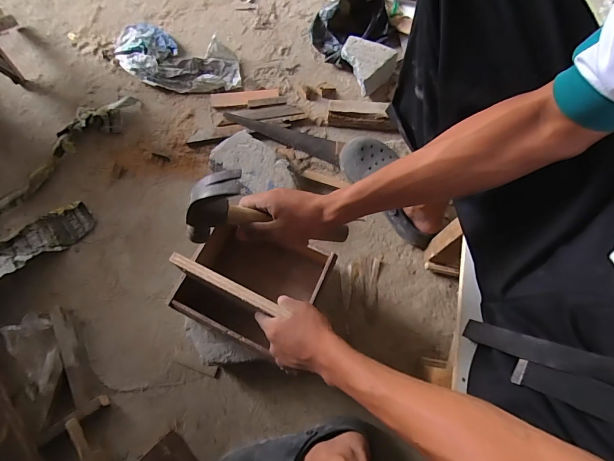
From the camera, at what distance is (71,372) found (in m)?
0.65

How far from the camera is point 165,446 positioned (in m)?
0.61

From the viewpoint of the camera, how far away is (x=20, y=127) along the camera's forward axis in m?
0.87

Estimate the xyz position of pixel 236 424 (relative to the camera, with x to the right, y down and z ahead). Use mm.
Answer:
(-133, 364, 636)

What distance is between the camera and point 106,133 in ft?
2.76

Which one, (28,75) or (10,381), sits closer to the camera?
(10,381)

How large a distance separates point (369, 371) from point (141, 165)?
0.73 m

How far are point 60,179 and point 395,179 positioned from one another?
81.9cm

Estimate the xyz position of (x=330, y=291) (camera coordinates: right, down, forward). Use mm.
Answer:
(50, 131, 722)

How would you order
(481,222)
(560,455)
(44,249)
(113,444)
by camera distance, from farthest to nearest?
(44,249) > (113,444) > (481,222) > (560,455)

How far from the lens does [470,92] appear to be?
40.6 cm

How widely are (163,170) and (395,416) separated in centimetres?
74.2

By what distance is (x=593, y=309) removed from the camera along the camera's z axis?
12.04 inches

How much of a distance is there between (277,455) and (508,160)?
1.773 feet

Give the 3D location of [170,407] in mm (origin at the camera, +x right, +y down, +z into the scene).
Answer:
(-261, 338, 645)

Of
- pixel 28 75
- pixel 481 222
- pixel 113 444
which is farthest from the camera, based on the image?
pixel 28 75

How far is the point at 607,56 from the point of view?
0.816 ft

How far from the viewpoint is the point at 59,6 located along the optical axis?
98.0cm

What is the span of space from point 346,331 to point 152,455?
0.42 m

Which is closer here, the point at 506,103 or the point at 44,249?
the point at 506,103

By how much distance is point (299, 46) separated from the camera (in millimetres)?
948

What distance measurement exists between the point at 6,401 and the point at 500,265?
865 mm

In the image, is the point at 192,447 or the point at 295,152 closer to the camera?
the point at 192,447
